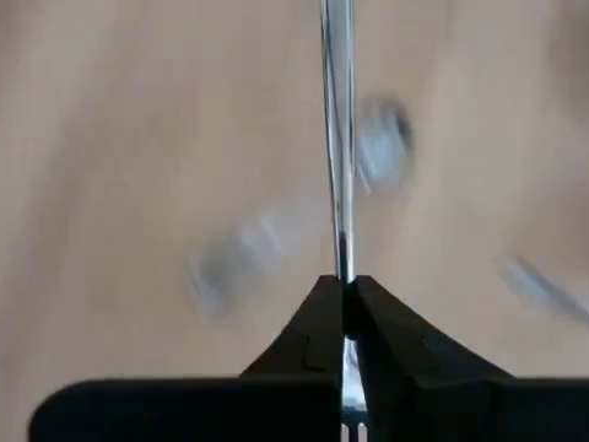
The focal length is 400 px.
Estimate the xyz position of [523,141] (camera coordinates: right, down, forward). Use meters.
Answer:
(0.176, -0.061, 0.300)

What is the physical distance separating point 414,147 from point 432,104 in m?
0.035

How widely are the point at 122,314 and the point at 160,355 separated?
30 millimetres

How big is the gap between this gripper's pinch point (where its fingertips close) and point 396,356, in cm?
4.6

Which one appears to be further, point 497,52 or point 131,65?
point 497,52

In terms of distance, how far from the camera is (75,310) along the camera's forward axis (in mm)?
203

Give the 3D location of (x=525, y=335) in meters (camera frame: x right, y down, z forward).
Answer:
(0.176, 0.087, 0.295)

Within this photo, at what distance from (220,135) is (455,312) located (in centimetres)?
19.8

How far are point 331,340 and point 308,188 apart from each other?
180mm

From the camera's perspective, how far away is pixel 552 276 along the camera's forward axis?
30.5cm

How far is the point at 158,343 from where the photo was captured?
0.215 meters

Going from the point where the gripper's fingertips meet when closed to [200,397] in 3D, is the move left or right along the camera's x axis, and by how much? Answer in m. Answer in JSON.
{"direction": "left", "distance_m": 0.021}

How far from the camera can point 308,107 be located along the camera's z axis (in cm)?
24.6

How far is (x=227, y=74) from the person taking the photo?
23.1 cm

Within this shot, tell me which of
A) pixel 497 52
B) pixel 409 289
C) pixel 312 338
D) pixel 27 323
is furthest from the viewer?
pixel 497 52

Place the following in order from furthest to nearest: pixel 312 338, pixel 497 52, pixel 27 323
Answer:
1. pixel 497 52
2. pixel 27 323
3. pixel 312 338

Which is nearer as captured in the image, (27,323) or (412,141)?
(27,323)

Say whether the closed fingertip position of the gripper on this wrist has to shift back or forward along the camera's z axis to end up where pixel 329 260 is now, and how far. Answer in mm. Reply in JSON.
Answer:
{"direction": "forward", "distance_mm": 138}

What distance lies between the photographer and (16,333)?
0.195 metres

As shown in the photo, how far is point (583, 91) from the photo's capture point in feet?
1.058

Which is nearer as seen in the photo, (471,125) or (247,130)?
(247,130)

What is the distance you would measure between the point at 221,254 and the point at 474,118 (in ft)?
0.672

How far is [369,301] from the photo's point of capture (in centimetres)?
8.7

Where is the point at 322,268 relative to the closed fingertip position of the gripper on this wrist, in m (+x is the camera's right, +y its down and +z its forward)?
(0.005, 0.010, 0.137)

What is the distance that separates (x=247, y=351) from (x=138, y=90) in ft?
0.516

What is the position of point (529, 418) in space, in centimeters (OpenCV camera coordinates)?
(2.1, 1.8, 3.4)

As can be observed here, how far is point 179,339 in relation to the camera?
218 millimetres
